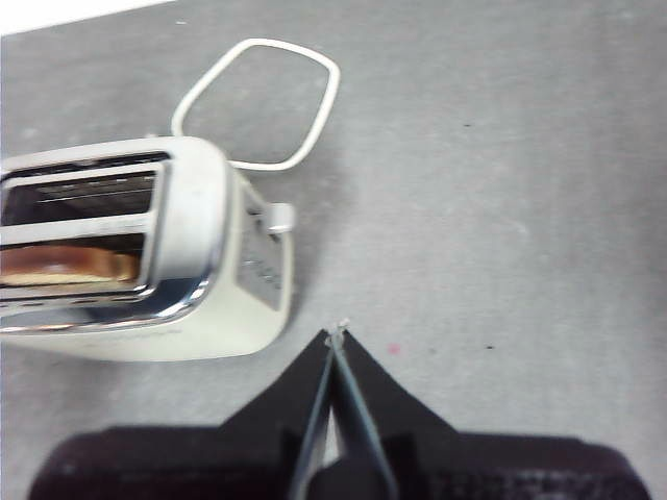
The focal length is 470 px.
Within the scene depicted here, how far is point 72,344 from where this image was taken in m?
0.379

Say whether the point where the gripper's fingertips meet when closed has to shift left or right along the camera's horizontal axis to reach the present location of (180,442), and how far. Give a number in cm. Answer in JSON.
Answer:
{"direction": "left", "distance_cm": 1.9}

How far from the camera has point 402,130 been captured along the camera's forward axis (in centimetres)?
54.3

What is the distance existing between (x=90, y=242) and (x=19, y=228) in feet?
0.218

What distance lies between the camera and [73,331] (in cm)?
33.4

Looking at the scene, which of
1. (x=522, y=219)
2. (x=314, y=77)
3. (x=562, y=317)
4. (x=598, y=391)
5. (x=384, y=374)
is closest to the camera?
(x=384, y=374)

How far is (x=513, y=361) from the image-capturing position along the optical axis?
43.4cm

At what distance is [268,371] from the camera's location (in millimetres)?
478

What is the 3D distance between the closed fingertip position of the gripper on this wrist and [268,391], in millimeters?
44

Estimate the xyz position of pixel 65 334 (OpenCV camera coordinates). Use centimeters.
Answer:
(-19.8, 6.2, 33.8)

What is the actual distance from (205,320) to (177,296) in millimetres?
33

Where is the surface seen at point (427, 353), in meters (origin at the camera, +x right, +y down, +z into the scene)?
(0.083, 0.102, 0.453)

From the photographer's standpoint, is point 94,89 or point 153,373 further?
point 94,89

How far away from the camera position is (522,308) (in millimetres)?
449

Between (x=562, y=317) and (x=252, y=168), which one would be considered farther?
(x=252, y=168)

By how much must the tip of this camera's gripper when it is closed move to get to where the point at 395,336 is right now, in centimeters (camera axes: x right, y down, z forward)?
(5.3, 6.2, 33.0)

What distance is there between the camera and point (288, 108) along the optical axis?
1.929ft

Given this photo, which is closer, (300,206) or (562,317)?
(562,317)

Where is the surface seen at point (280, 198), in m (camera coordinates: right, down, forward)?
(-0.071, -0.058, 0.545)

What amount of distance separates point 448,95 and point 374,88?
3.52 inches

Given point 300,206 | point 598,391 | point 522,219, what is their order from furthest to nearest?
1. point 300,206
2. point 522,219
3. point 598,391

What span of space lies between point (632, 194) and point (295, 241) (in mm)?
345

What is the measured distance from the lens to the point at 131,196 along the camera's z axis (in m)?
0.395

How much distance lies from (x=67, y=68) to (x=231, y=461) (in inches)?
31.79

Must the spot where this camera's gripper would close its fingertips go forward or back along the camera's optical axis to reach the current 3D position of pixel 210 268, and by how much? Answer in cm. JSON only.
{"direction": "forward", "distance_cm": 19.6}

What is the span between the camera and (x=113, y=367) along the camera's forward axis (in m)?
0.514

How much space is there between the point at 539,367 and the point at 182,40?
618 mm
